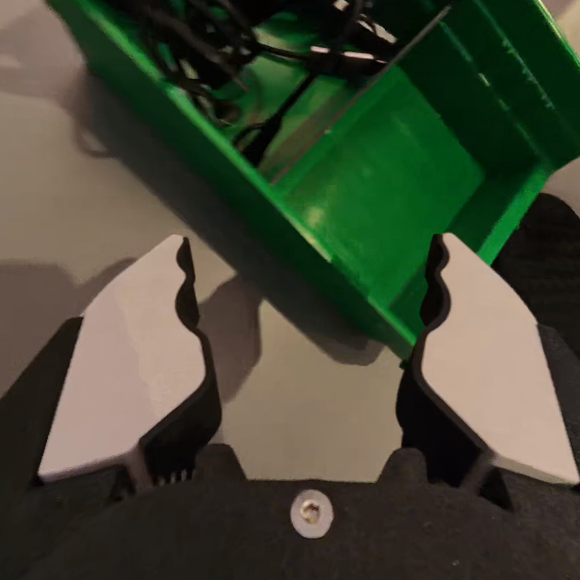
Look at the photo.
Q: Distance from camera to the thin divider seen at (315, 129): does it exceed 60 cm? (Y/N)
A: N.
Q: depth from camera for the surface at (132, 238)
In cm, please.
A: 23.0 cm.
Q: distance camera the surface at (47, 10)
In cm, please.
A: 21.4 cm.
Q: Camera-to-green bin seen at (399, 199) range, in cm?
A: 28.4 cm.
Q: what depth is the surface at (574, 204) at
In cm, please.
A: 34.2 cm.
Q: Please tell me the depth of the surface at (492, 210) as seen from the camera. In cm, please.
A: 26.4 cm.
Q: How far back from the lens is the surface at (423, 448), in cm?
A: 7.4 cm.
